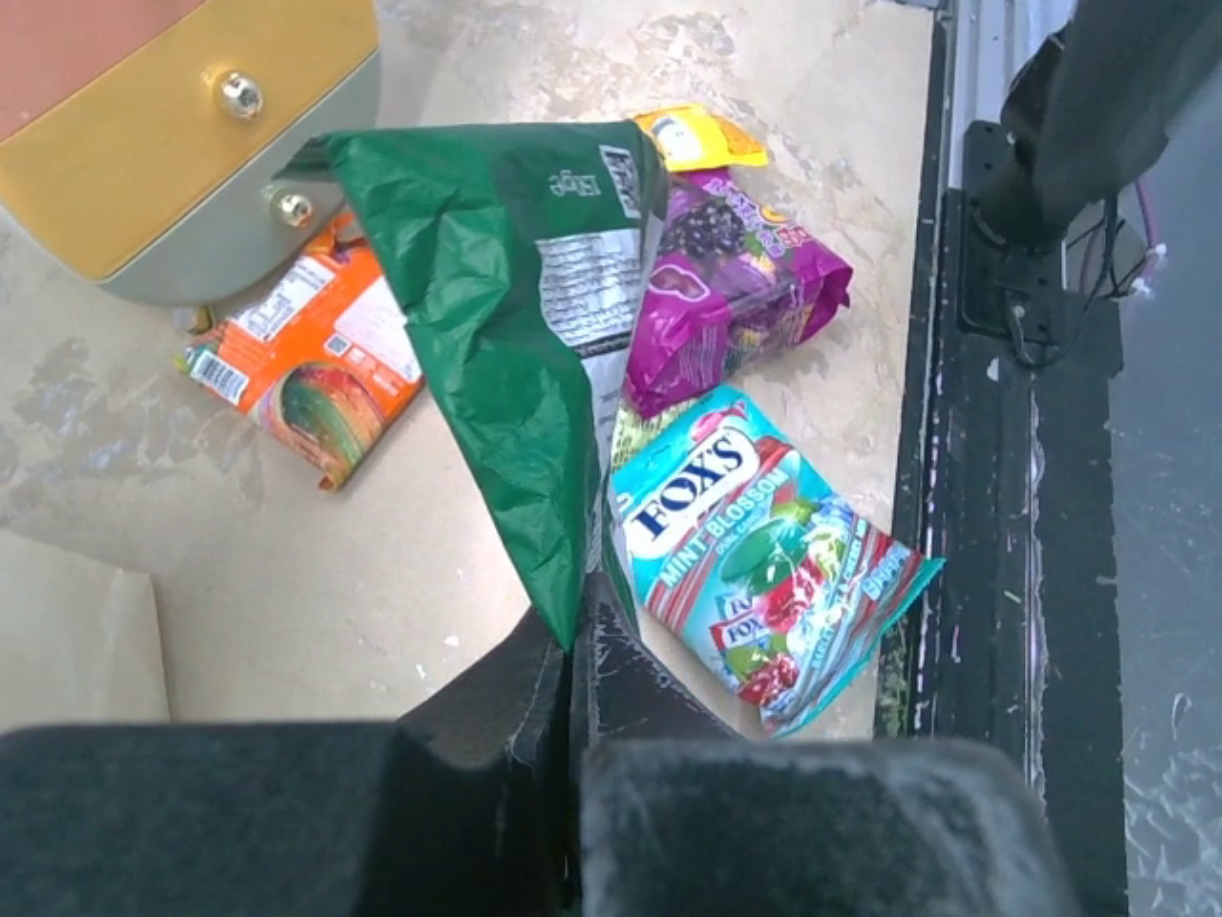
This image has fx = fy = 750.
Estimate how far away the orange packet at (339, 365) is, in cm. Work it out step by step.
Real size ≈ 10.4 cm
Opposite edges: (269, 295), (393, 419)
Size in the image = √((393 − 269)² + (419 − 295)²) = 175 px
Depth = focal length × real size ÷ size in the image = 750 × 10.4 ÷ 175 = 44.6 cm
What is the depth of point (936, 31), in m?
0.640
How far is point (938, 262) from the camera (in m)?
0.530
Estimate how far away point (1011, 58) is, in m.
0.623
